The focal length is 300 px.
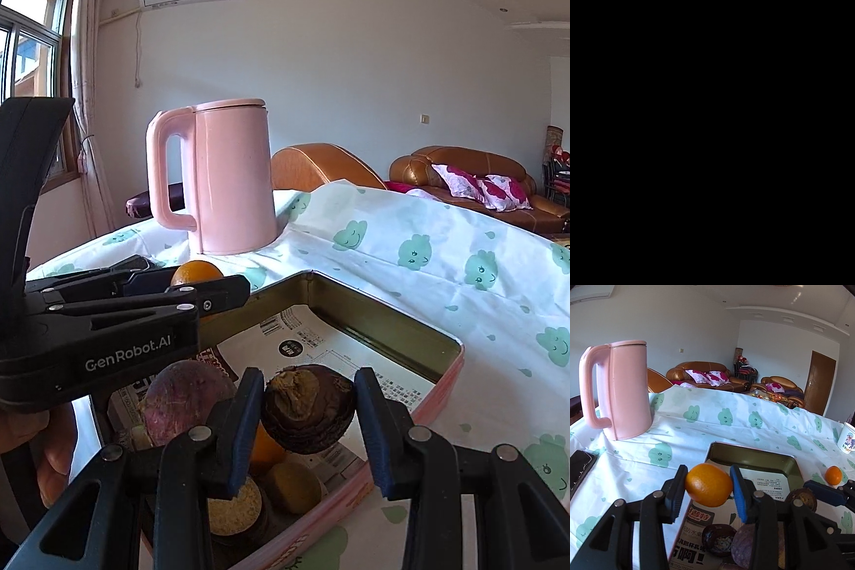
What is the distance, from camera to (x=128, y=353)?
84 millimetres

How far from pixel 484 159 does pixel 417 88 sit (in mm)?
1022

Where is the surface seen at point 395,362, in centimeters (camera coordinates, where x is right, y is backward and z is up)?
(8.3, -21.2, -5.9)

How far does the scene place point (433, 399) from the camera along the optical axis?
0.441 ft

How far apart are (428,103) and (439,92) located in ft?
0.671

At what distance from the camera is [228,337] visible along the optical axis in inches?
9.11

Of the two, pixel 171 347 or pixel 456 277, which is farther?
pixel 456 277

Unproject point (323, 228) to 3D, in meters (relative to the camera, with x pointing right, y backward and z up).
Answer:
(0.057, -0.446, 0.086)

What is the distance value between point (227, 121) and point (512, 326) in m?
0.404

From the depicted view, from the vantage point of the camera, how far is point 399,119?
7.642 ft

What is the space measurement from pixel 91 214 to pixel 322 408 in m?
2.186

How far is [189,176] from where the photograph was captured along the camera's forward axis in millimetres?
377

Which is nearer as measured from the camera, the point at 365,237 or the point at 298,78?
the point at 365,237

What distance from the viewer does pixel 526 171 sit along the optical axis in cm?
280.6

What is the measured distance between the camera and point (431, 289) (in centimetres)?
30.6

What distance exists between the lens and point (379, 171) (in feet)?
8.277

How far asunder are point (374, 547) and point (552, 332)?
10.89 inches

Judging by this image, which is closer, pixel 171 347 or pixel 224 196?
pixel 171 347

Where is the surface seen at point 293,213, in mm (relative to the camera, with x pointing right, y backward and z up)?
(13, -480, 115)

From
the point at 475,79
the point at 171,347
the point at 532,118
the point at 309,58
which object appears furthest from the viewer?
the point at 532,118

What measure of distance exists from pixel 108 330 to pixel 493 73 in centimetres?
406.2

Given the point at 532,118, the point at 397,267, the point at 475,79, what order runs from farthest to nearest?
the point at 532,118 > the point at 475,79 > the point at 397,267

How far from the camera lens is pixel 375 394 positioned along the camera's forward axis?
9.3 cm
